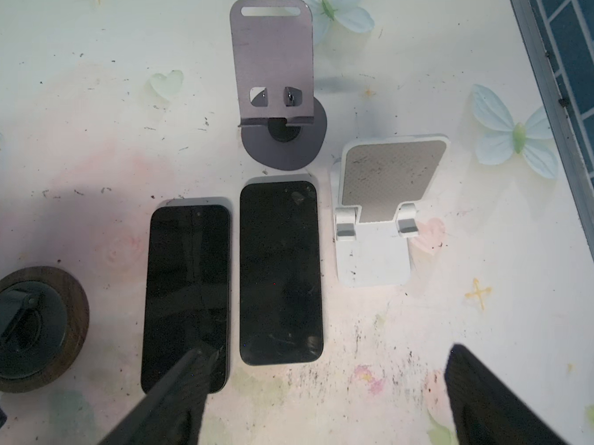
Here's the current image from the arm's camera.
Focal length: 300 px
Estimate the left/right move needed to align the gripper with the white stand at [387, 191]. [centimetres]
Right by 4.8 centimeters
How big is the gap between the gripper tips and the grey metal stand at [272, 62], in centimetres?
19.6 centimeters
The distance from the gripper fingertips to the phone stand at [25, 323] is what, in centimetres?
29.1 centimeters
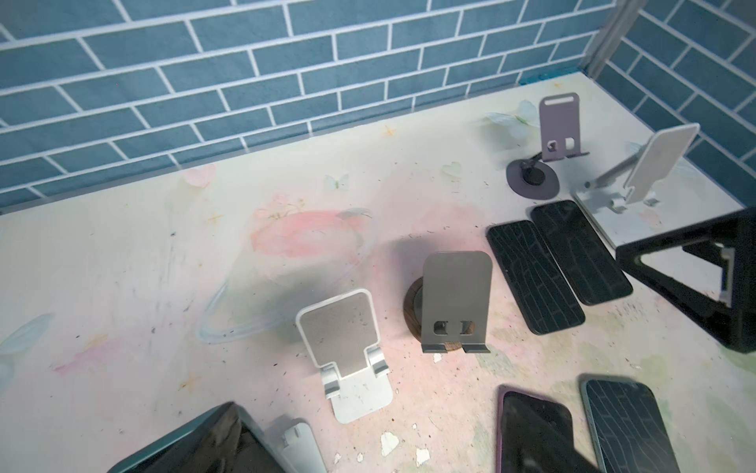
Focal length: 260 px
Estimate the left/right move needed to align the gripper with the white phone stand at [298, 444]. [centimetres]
Left by 7.1 centimeters
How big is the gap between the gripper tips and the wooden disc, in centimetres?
23.4 centimeters
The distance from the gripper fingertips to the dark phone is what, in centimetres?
5.3 centimeters
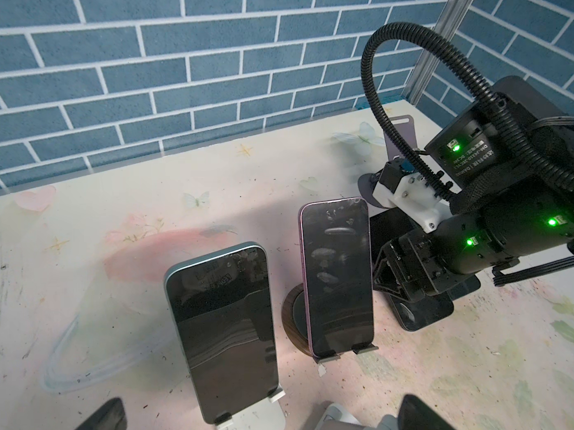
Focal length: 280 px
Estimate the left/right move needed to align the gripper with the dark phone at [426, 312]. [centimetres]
Right by 21.6 centimeters
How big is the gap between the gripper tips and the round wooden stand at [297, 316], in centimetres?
24.1 centimeters
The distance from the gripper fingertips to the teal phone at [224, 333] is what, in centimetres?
10.9 centimeters
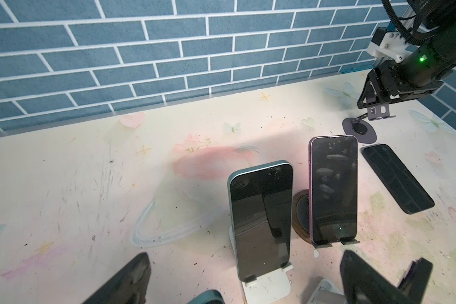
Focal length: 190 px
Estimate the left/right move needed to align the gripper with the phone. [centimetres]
Right by 31.8 centimeters
